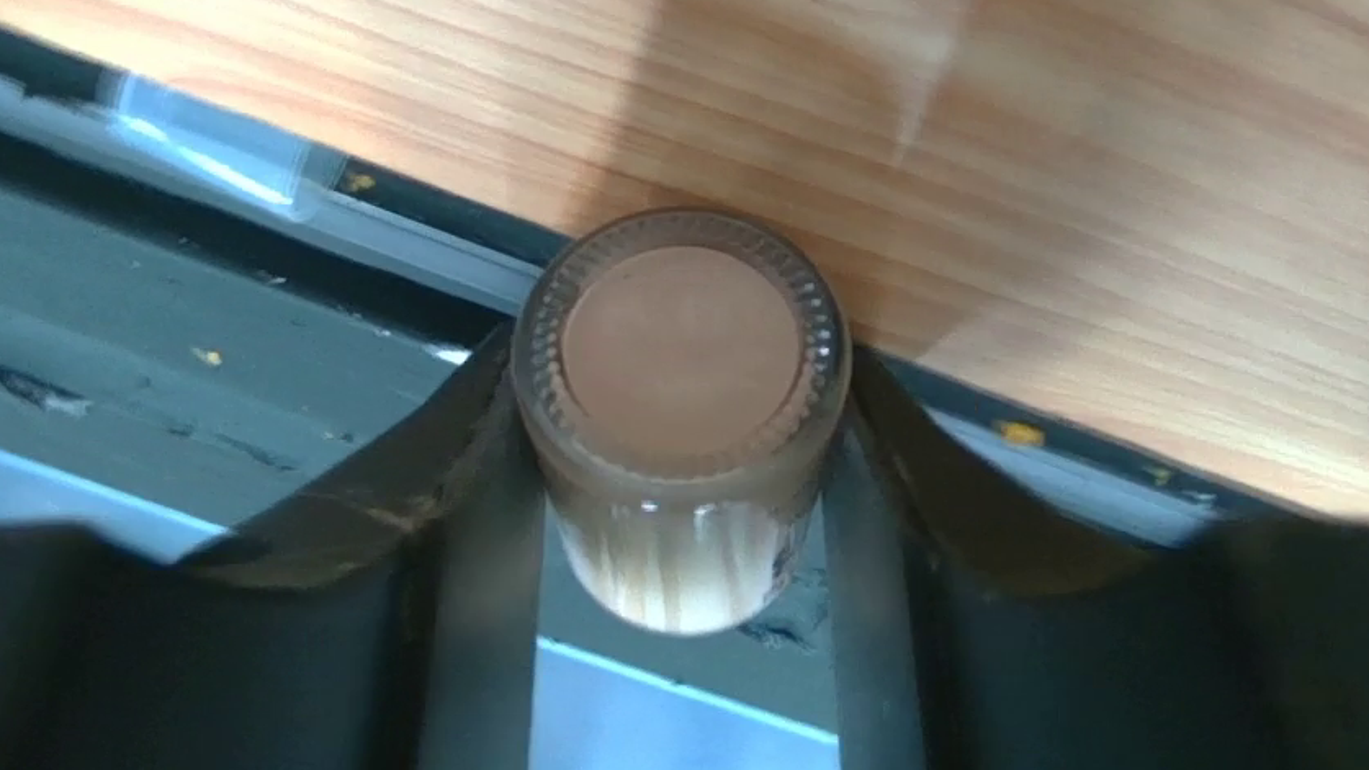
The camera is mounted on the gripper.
Prompt: The tube width? Answer in a sentence.
Response: A grasp on the tube requires a jaw opening of about 0.036 m.

Prompt: Check the length of the tube. Answer in a sentence.
Response: The longest measurement of the tube is around 0.053 m.

